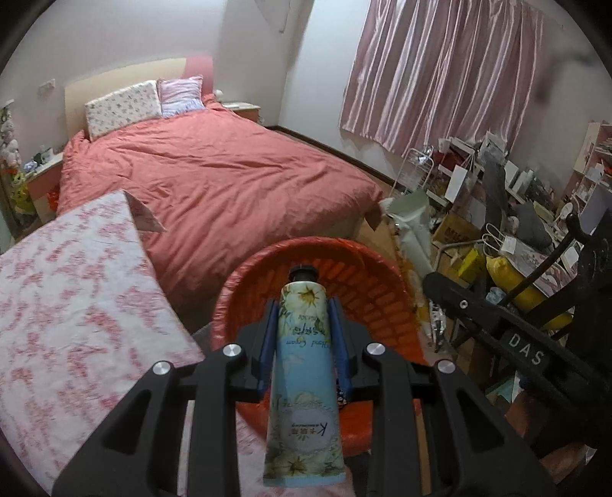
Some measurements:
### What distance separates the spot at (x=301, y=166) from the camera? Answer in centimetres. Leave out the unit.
105.1

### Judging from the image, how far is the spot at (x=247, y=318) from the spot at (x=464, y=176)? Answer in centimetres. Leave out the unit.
166.5

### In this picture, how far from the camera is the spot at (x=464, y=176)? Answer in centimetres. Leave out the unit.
130.3

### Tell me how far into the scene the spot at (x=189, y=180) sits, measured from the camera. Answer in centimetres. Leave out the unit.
83.9

